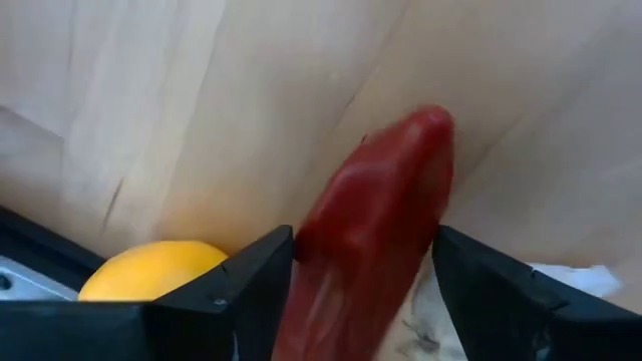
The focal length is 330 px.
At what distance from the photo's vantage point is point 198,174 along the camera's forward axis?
131 millimetres

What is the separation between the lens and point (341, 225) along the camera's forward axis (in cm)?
9.7

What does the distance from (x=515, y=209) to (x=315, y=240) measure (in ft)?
0.23

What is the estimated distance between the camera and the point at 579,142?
0.321 ft

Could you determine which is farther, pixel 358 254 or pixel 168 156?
pixel 168 156

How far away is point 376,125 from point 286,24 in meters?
0.04

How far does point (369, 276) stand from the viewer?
0.10 meters

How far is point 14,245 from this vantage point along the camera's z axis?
0.16 m

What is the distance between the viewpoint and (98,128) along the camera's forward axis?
0.13m

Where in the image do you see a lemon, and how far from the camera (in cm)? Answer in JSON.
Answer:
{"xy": [151, 271], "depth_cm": 12.1}

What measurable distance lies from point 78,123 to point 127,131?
0.072ft

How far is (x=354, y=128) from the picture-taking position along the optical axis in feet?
0.36

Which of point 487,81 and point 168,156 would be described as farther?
point 168,156

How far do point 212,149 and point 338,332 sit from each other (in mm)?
80

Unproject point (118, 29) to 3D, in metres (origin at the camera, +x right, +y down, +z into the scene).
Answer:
(-0.068, -0.052, 0.107)

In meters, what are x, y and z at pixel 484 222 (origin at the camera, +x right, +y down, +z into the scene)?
(0.058, 0.014, 0.117)

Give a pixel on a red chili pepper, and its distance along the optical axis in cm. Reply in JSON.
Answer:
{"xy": [376, 236], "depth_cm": 9.4}

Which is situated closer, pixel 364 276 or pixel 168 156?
pixel 364 276

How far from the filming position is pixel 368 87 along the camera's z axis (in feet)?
0.33
